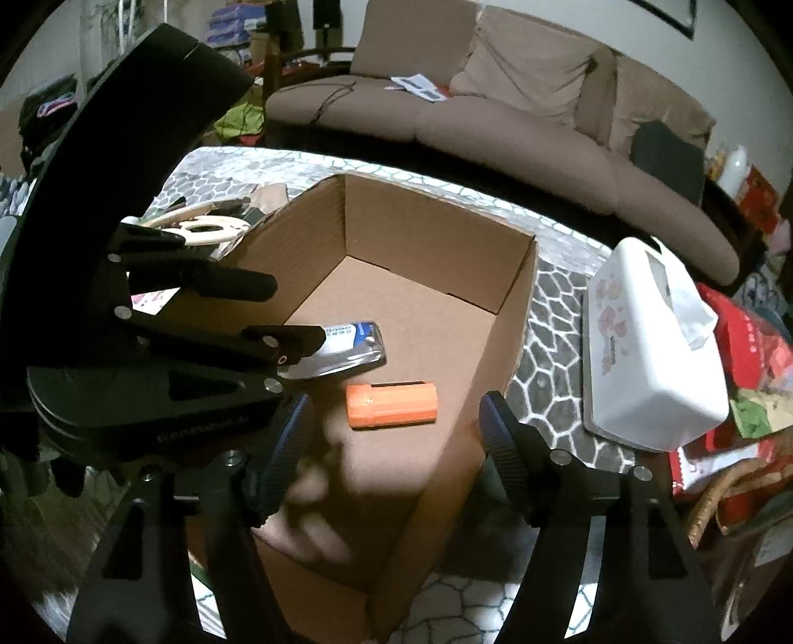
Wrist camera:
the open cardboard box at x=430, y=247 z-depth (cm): 24.4
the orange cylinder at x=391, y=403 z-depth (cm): 18.0
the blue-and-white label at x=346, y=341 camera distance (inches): 8.1
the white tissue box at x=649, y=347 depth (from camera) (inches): 5.7
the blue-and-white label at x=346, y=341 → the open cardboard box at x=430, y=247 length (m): 0.104
